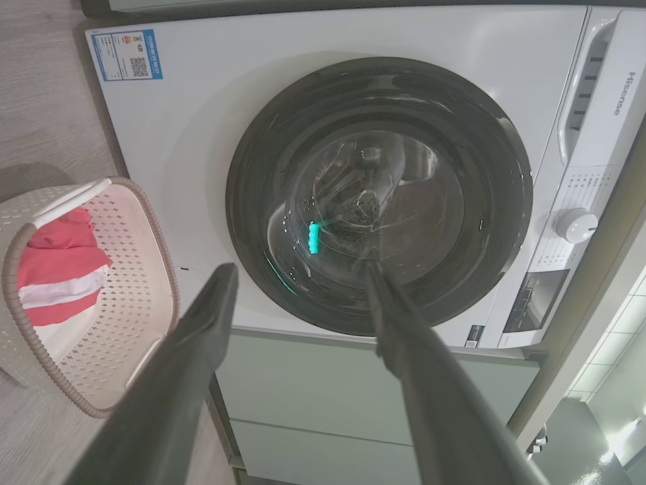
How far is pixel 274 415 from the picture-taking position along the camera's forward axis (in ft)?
3.382

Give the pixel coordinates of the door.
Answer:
(380, 196)

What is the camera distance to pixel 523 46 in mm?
404

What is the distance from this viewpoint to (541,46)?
40.1 centimetres

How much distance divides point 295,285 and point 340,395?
0.420m

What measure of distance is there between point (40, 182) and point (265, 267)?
0.373 metres

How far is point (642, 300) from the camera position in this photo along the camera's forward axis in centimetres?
120.2

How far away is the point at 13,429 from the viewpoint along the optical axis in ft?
1.473

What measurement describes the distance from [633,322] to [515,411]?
0.852 metres

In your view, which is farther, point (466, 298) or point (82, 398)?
point (466, 298)

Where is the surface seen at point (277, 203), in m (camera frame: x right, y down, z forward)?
(-0.079, -0.068, 0.570)

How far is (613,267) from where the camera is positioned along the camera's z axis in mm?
549

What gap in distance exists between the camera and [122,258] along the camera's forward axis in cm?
55.6

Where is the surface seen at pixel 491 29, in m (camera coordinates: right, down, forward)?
(0.208, -0.263, 0.399)

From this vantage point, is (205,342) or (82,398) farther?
(82,398)

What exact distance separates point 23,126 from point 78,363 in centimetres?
34.3

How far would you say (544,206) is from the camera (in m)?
0.511

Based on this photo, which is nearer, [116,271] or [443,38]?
[443,38]
